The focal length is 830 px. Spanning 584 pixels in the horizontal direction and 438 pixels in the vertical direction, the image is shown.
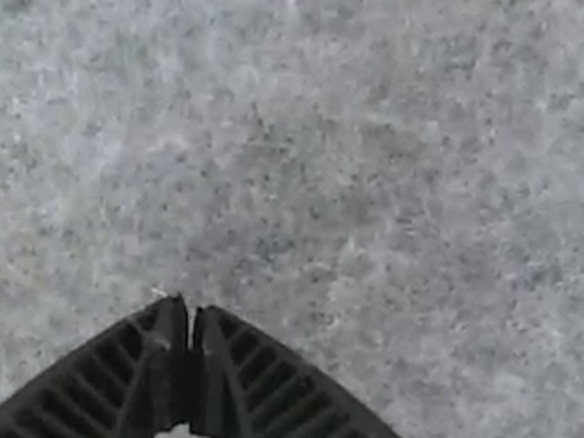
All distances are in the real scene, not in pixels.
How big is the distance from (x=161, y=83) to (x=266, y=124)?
0.78 inches

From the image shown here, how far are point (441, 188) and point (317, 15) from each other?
3.8 centimetres

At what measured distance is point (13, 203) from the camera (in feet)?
0.47

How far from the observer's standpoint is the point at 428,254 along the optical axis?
152mm

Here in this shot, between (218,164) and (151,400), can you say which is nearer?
(151,400)

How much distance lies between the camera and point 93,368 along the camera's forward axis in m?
0.11

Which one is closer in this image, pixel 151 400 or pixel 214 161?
pixel 151 400

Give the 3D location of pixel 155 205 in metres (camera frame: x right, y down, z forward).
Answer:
(-0.024, -0.002, 0.146)

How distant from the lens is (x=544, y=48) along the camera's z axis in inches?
6.06

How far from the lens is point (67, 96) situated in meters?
0.14

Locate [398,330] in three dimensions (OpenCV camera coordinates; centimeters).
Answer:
(1.9, 2.0, 15.2)

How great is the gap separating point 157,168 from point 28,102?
25mm

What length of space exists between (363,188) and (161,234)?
3.7 centimetres

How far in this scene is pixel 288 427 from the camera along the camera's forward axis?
0.346 feet

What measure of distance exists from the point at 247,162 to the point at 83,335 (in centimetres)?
4.2

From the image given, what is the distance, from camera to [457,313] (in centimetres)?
15.3

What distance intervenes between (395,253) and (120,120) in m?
0.06

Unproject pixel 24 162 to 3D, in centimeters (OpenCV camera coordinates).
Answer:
(-4.7, -1.0, 14.3)

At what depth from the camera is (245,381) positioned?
0.381 feet

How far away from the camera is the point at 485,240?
154 millimetres

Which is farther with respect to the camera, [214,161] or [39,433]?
[214,161]
